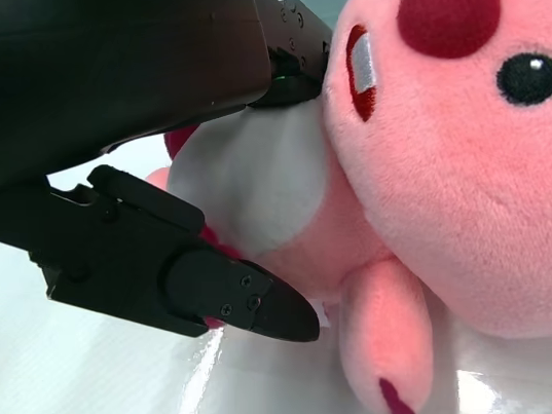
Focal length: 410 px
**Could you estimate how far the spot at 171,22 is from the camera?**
~6.8 cm

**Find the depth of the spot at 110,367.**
~19.7 cm

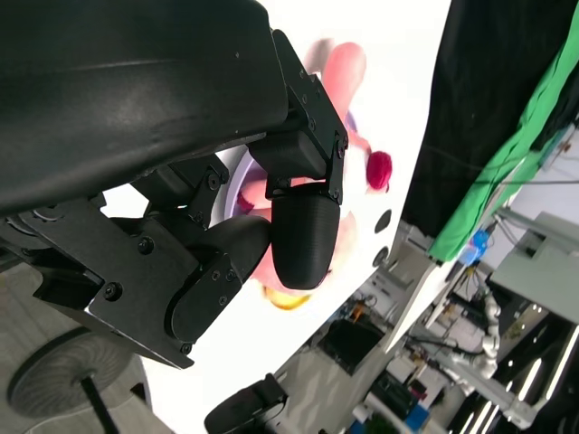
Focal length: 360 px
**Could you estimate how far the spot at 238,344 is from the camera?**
~55.1 cm

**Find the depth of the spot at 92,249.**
~7.2 cm

